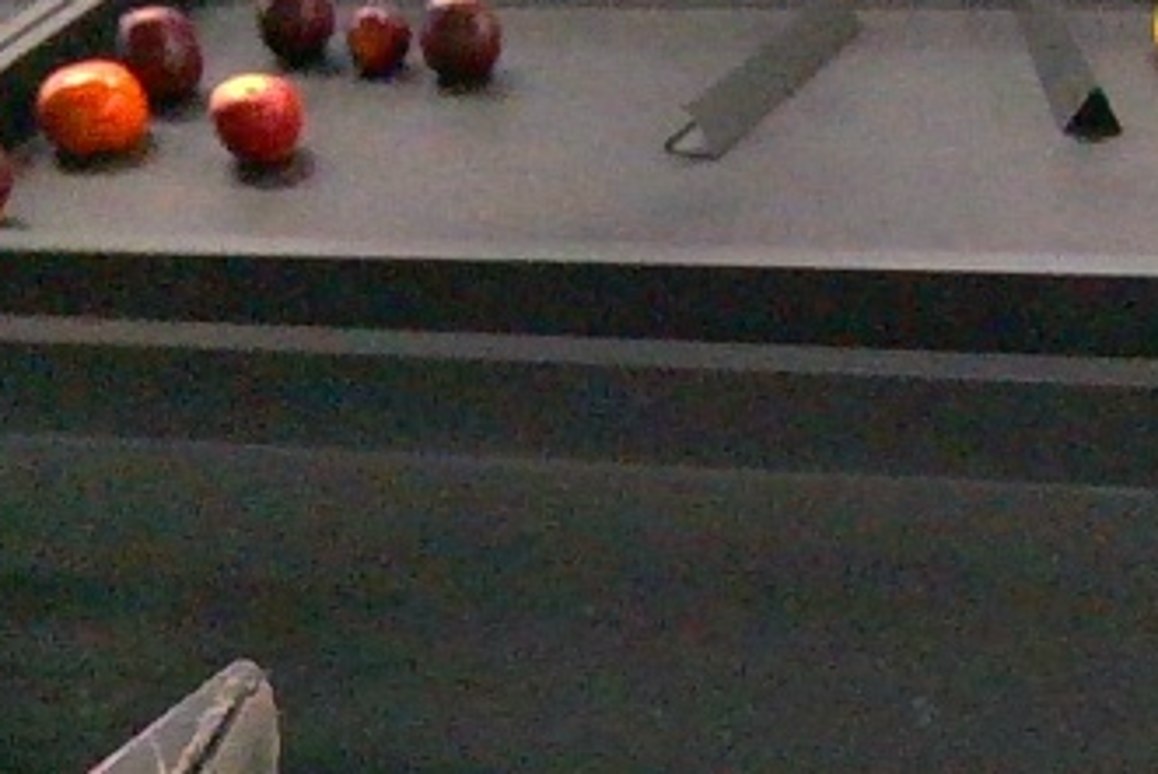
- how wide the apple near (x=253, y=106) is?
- Measured across, the apple near (x=253, y=106) comes to 7.1 centimetres.
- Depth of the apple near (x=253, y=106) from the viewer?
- The apple near (x=253, y=106) lies at roughly 110.8 centimetres from the camera.
